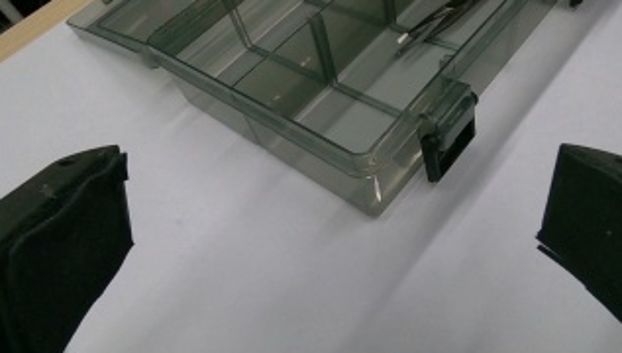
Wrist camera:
**Question:** How far is pixel [609, 22] to pixel [50, 106] in centimetres?
**Answer:** 30.3 cm

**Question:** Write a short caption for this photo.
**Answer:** Translucent compartment box on a white surface

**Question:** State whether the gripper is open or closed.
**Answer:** Open

**Question:** In the actual world, pixel [591, 336] is how far from the compartment box located at [322, 51] in centimetres?
**Answer:** 14.3 cm

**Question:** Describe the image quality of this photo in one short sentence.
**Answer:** The photo is somewhat soft and grainy, but the main objects are clear.

**Question:** Need depth of pixel [591, 336] from the camera. Use centimetres.
**Answer:** 12.5 cm

**Question:** Which of the compartment box located at [322, 51] and pixel [475, 202] is at the front, depth-wise?
**Answer:** pixel [475, 202]

